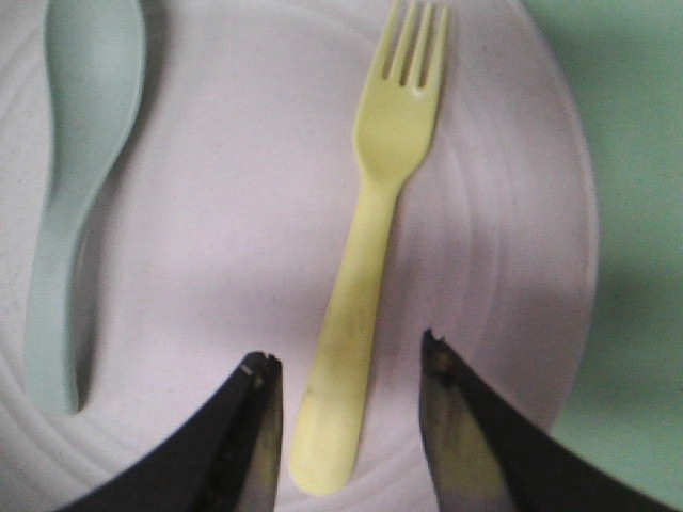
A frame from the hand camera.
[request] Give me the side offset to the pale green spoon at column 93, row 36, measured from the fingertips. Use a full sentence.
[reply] For the fingers to line up with the pale green spoon at column 93, row 36, the hand should shift 7.9 cm left.
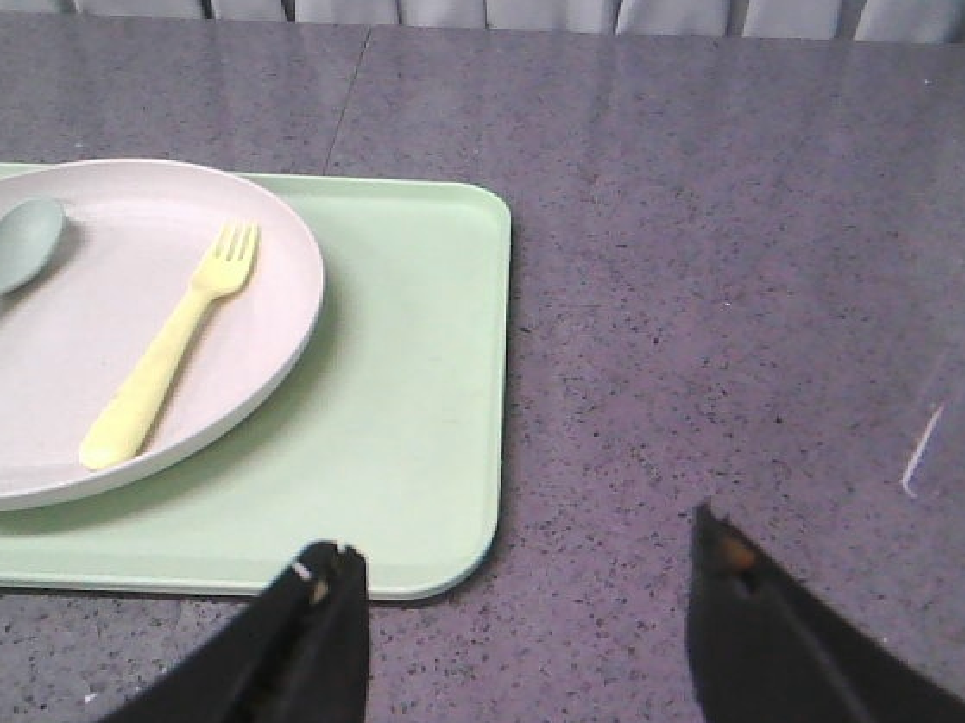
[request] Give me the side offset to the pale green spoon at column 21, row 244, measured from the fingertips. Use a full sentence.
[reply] For the fingers to line up with the pale green spoon at column 21, row 244, the hand should shift 24.5 cm left.
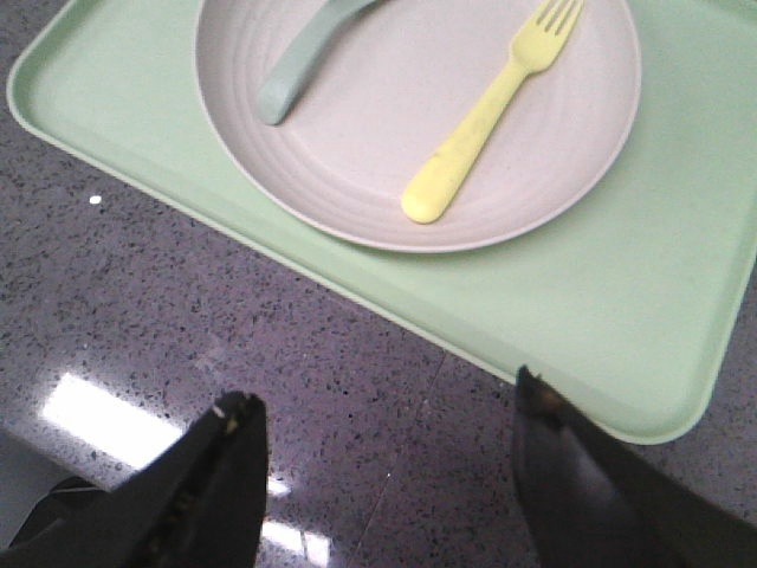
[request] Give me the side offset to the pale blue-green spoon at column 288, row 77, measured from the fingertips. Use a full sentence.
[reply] For the fingers to line up with the pale blue-green spoon at column 288, row 77, the hand should shift 4.9 cm left.
